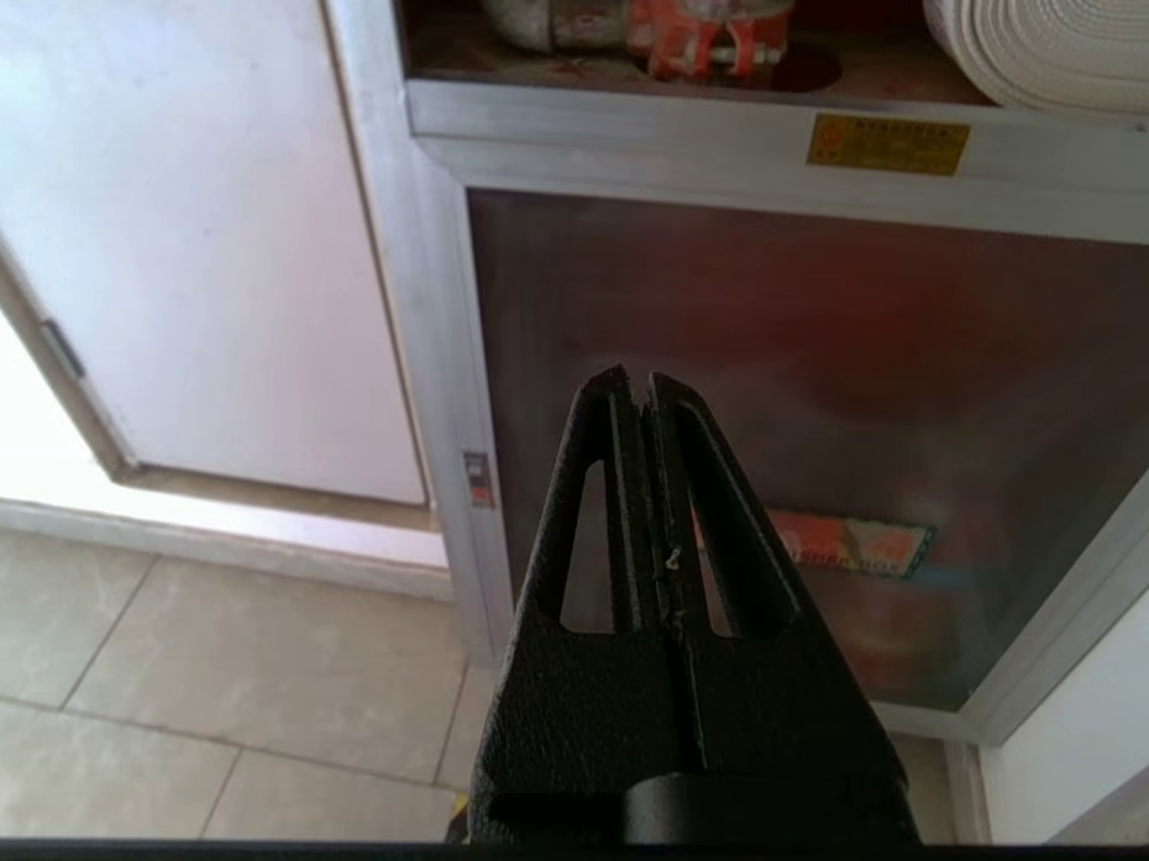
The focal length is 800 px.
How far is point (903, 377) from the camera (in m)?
0.613
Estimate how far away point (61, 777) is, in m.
1.116
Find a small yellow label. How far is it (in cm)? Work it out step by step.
Location: (866, 142)
Edges: (812, 138), (962, 151)
Span in pixels = √((962 - 812)² + (151 - 138)²) = 151 px
Physical span ≈ 8.9 cm
Distance = focal length × physical span / span in pixels = 800 × 8.9 / 151 = 47.2 cm
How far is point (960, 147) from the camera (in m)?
0.478
